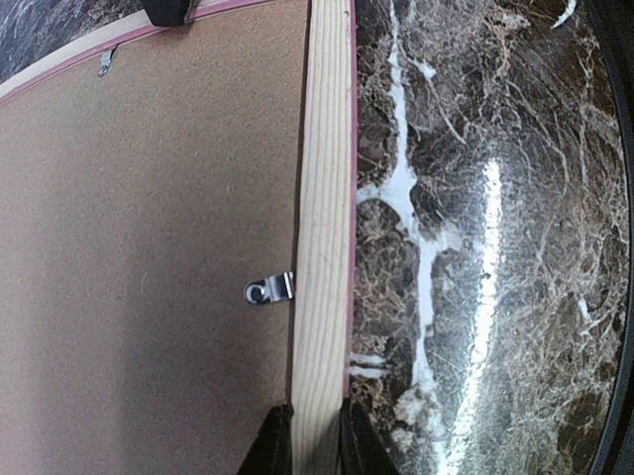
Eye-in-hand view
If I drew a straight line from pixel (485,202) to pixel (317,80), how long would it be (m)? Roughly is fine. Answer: About 0.08 m
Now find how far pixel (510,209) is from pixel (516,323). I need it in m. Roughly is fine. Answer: About 0.04 m
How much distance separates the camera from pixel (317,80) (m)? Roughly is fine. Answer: About 0.11 m
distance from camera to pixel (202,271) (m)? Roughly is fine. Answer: About 0.11 m
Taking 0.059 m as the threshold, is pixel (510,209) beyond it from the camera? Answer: Yes
